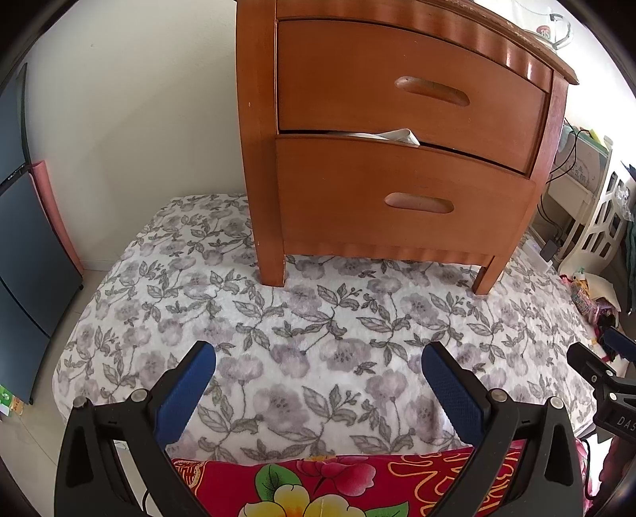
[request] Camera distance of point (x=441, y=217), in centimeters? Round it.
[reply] 31 centimeters
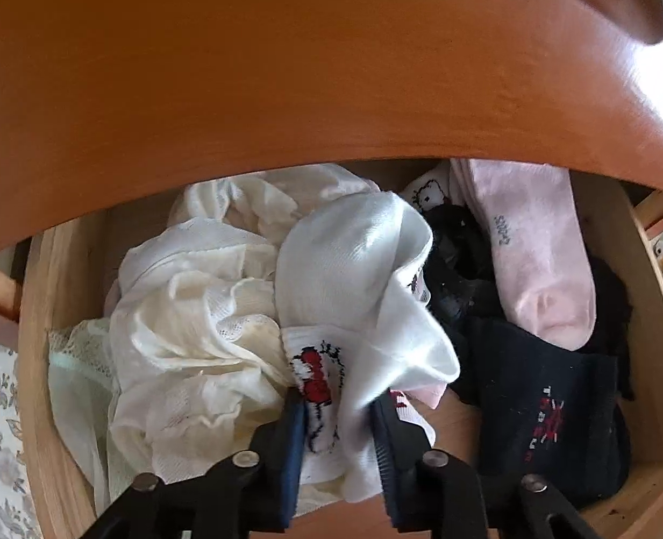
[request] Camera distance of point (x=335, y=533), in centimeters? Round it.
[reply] 13 centimeters
